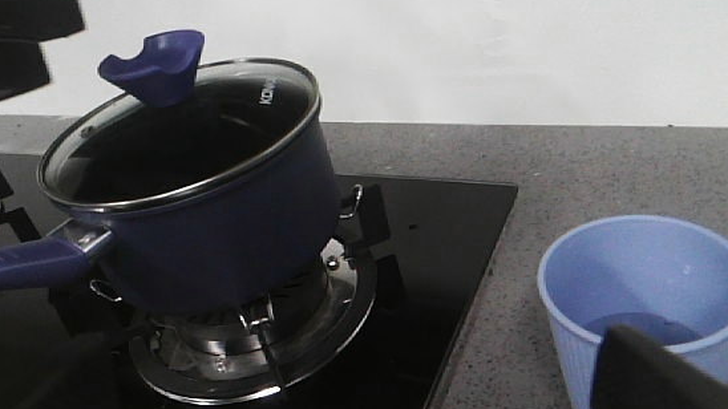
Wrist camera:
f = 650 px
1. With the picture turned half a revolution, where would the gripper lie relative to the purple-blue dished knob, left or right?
left
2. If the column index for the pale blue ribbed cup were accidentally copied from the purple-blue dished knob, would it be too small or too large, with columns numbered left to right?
too small
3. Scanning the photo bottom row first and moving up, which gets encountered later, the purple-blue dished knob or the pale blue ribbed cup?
the purple-blue dished knob
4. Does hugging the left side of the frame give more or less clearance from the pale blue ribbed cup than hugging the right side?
more
